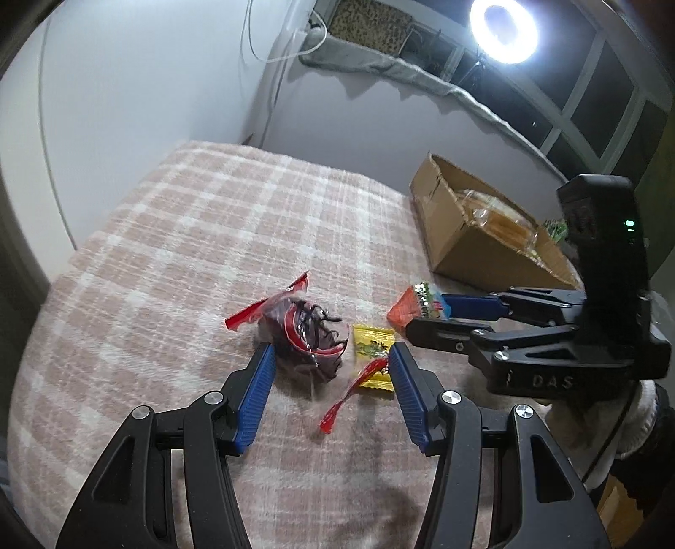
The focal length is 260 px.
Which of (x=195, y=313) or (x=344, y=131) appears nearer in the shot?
(x=195, y=313)

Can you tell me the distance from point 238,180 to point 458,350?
0.755 feet

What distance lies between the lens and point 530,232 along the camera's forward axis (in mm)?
262

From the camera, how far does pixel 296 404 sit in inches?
4.75

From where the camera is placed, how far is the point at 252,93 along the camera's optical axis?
452 mm

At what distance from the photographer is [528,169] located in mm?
624

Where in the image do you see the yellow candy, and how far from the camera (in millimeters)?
(373,351), 152 millimeters

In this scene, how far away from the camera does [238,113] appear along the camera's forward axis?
43.6 cm

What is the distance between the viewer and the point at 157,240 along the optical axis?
0.504 ft

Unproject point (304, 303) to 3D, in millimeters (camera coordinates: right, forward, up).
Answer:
(-14, 131, -11)

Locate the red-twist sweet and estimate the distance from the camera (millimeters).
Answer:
(306, 334), 124 millimeters

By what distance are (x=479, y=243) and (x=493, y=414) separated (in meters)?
0.164

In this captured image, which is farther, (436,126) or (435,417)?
(436,126)

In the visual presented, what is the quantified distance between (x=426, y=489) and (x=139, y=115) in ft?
1.167

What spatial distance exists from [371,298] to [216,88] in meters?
0.375

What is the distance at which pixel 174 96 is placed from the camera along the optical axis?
0.190m

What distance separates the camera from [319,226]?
21.9 cm

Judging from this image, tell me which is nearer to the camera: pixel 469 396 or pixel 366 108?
pixel 469 396

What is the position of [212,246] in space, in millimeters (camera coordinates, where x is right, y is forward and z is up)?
(-85, 168, 24)
